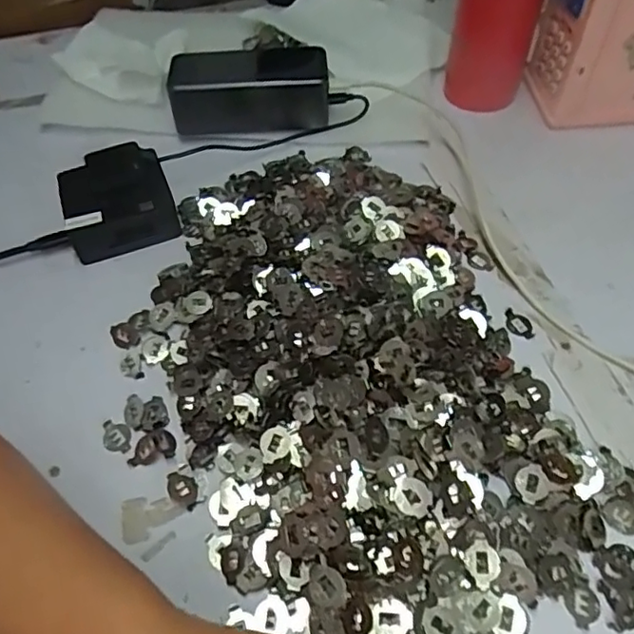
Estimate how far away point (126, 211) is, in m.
0.41
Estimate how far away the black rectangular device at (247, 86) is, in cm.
49.7
